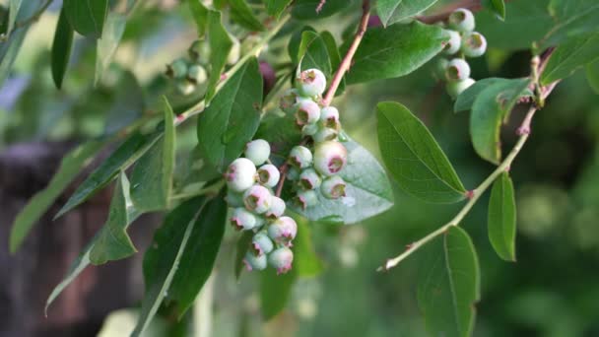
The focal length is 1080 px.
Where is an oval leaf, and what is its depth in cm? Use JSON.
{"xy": [416, 156], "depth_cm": 35.7}
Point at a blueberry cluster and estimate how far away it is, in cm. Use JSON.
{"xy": [322, 144], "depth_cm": 33.1}
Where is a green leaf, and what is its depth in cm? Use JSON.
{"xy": [198, 255], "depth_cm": 36.9}
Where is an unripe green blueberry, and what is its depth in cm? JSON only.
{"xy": [330, 158], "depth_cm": 32.8}
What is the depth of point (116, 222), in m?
0.325
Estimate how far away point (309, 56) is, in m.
0.352
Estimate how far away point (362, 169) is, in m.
0.362
